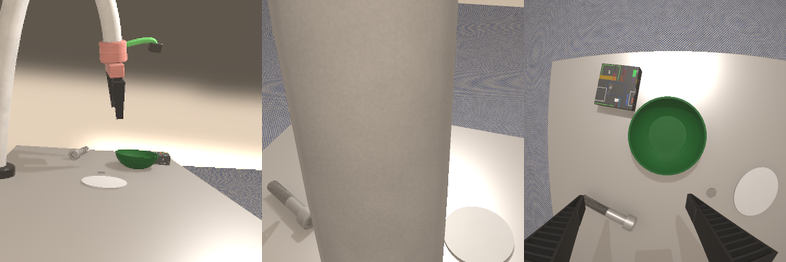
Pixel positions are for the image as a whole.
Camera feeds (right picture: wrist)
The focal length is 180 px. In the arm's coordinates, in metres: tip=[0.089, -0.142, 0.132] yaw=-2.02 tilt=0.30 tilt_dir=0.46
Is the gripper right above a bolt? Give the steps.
Bolt: at (611, 213)
Spot straight below the gripper: (651, 169)
Offset right in the picture: about -0.069 m
Offset up in the picture: about -0.085 m
Picture right, in the arm's axes = (cos(yaw), sin(yaw)) = (cos(-2.02), sin(-2.02)) = (-0.434, -0.901)
Picture up, in the arm's axes = (-sin(yaw), cos(yaw)) = (0.901, -0.434)
Move = offset right * picture right + offset up * picture up = -0.069 * (-0.434, -0.901) + (-0.085) * (0.901, -0.434) = (-0.047, 0.099) m
Goal = tip + move = (0.089, -0.142) + (-0.047, 0.099) = (0.042, -0.043) m
Length of the move = sqrt((-0.047)^2 + 0.099^2) = 0.110 m
Lined up (within 0.02 m)? 0.110 >= 0.02, so no
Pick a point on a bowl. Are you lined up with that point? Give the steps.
Bowl: at (666, 136)
Spot straight below the gripper: (651, 169)
Offset right in the picture: about 0.027 m
Offset up in the picture: about 0.060 m
Picture right, in the arm's axes = (cos(yaw), sin(yaw)) = (cos(-2.02), sin(-2.02)) = (-0.434, -0.901)
Picture up, in the arm's axes = (-sin(yaw), cos(yaw)) = (0.901, -0.434)
Move = offset right * picture right + offset up * picture up = 0.027 * (-0.434, -0.901) + 0.060 * (0.901, -0.434) = (0.042, -0.050) m
Goal = tip + move = (0.089, -0.142) + (0.042, -0.050) = (0.131, -0.192) m
Length of the move = sqrt(0.042^2 + (-0.050)^2) = 0.065 m
Lined up (within 0.02 m)? 0.065 >= 0.02, so no
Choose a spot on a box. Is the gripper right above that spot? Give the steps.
Box: at (618, 86)
Spot straight below the gripper: (651, 169)
Offset right in the picture: about -0.051 m
Offset up in the picture: about 0.143 m
Picture right, in the arm's axes = (cos(yaw), sin(yaw)) = (cos(-2.02), sin(-2.02)) = (-0.434, -0.901)
Picture up, in the arm's axes = (-sin(yaw), cos(yaw)) = (0.901, -0.434)
Move = offset right * picture right + offset up * picture up = -0.051 * (-0.434, -0.901) + 0.143 * (0.901, -0.434) = (0.151, -0.016) m
Goal = tip + move = (0.089, -0.142) + (0.151, -0.016) = (0.240, -0.158) m
Length of the move = sqrt(0.151^2 + (-0.016)^2) = 0.152 m
Lined up (within 0.02 m)? 0.152 >= 0.02, so no
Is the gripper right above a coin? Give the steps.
Coin: at (711, 192)
Spot straight below the gripper: (651, 169)
Offset right in the picture: about 0.112 m
Offset up in the picture: about -0.044 m
Picture right, in the arm's axes = (cos(yaw), sin(yaw)) = (cos(-2.02), sin(-2.02)) = (-0.434, -0.901)
Picture up, in the arm's axes = (-sin(yaw), cos(yaw)) = (0.901, -0.434)
Move = offset right * picture right + offset up * picture up = 0.112 * (-0.434, -0.901) + (-0.044) * (0.901, -0.434) = (-0.088, -0.082) m
Goal = tip + move = (0.089, -0.142) + (-0.088, -0.082) = (0.001, -0.224) m
Length of the move = sqrt((-0.088)^2 + (-0.082)^2) = 0.120 m
Lined up (within 0.02 m)? 0.120 >= 0.02, so no
